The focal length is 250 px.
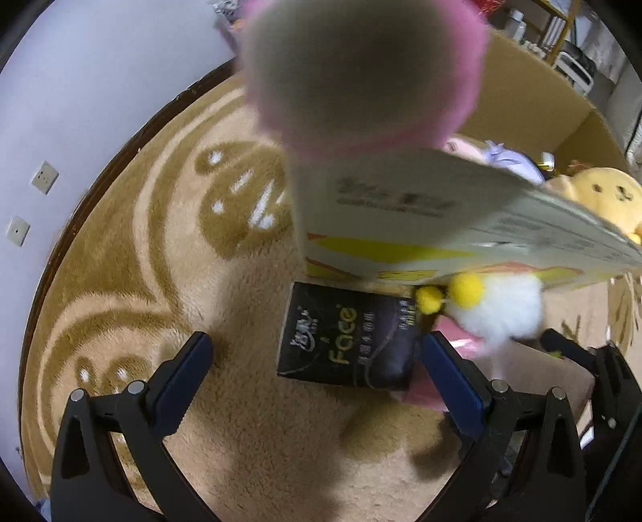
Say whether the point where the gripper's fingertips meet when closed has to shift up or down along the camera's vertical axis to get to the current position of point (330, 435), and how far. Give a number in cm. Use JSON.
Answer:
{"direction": "down", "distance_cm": 5.9}

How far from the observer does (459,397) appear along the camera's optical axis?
70mm

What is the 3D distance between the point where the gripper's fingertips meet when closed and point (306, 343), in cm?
2.2

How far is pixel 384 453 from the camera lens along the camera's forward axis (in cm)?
10.8

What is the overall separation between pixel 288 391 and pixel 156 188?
0.600ft

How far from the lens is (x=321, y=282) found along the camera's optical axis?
0.139 meters

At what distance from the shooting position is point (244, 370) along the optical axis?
0.401ft

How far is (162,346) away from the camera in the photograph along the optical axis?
130 mm

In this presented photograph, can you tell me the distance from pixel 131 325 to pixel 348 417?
0.157 metres

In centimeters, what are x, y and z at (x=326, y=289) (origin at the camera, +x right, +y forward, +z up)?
(0.4, 11.8, -1.3)

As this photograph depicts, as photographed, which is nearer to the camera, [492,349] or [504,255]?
[504,255]

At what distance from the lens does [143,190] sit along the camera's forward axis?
168 mm

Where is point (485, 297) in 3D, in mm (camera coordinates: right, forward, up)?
(77, 94, -16)

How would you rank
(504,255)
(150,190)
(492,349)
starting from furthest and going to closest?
1. (150,190)
2. (492,349)
3. (504,255)

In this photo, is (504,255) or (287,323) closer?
(504,255)

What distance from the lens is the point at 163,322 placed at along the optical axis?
0.459 ft

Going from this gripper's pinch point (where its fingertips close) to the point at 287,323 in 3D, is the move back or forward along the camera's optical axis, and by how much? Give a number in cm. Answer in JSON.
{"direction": "back", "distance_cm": 1.8}

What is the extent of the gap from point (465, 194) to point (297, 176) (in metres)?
0.033

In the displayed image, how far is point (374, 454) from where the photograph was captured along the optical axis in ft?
0.352

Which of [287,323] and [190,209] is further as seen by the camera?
[190,209]

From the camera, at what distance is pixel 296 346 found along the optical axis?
108mm

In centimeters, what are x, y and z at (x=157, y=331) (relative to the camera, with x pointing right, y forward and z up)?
(-10.8, 13.7, -4.7)

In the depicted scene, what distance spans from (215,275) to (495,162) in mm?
200

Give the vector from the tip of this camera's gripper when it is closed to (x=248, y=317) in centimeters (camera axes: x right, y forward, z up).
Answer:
(-3.8, 0.3, 0.4)

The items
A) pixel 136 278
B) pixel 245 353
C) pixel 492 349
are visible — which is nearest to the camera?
pixel 492 349

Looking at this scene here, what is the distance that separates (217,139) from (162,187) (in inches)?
2.48

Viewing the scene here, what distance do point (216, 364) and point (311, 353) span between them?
58 millimetres
